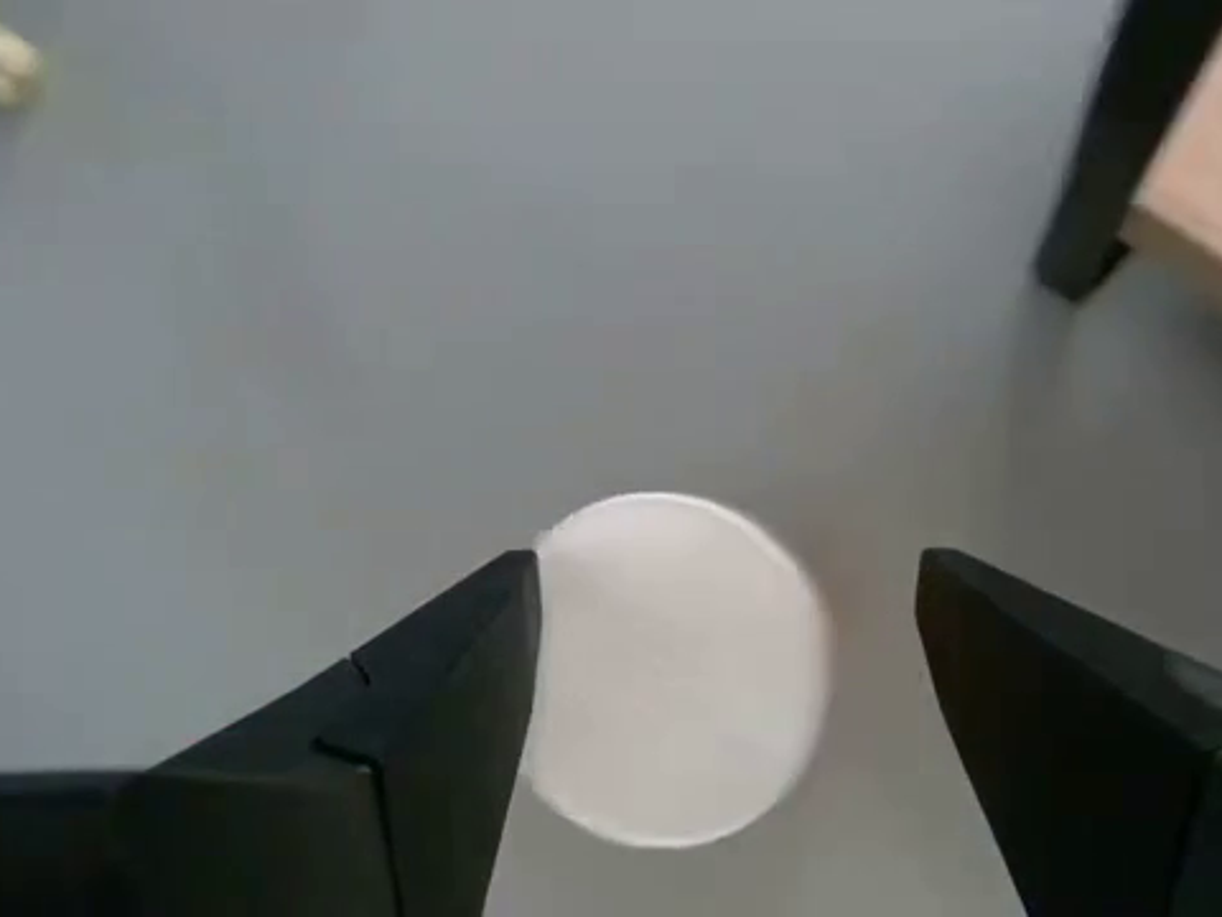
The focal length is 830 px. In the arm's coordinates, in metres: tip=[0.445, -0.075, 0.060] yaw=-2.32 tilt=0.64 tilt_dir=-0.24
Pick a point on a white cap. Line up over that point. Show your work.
White cap: pixel (675, 668)
Going straight down, the gripper lands at: (750, 595)
Offset right in the picture ≈ -0.010 m
Offset up in the picture ≈ -0.010 m
Picture right, in the arm's axes = (cos(yaw), sin(yaw)) = (cos(-2.32), sin(-2.32)) = (-0.681, -0.732)
Picture up, in the arm's axes = (-sin(yaw), cos(yaw)) = (0.732, -0.681)
Move = offset right · picture right + offset up · picture up = -0.010 · (-0.681, -0.732) + (-0.010) · (0.732, -0.681) = (-0.001, 0.014) m
New position = tip + move = (0.445, -0.075) + (-0.001, 0.014) = (0.444, -0.061) m
Length of the move = √((-0.001)² + 0.014²) = 0.014 m
Lined up before moving (within 0.02 m)? 0.014 < 0.02, so yes
